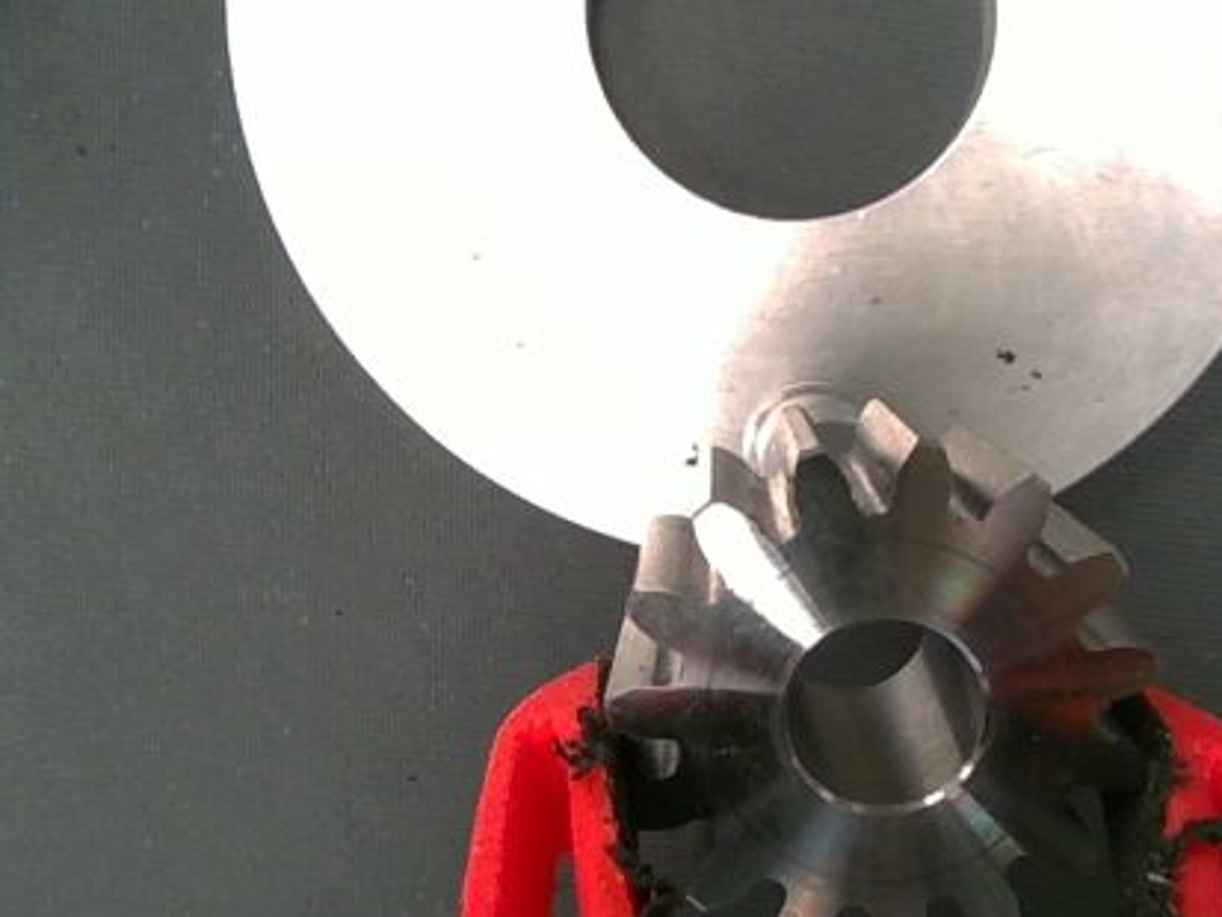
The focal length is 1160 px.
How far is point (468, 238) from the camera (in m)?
0.139
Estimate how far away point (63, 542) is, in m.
0.147
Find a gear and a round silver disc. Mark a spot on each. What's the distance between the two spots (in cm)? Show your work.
Gear: at (815, 720), depth ≈ 8.5 cm
Round silver disc: at (587, 323), depth ≈ 14.1 cm
Offset in the image plane ≈ 4.3 cm
Depth offset = 14.1 - 8.5 = 5.6 cm
Straight-line distance = √(offset in the image plane² + depth offset²) = √(4.3² + 5.6²) = 7.1 cm
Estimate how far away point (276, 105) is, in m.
0.137
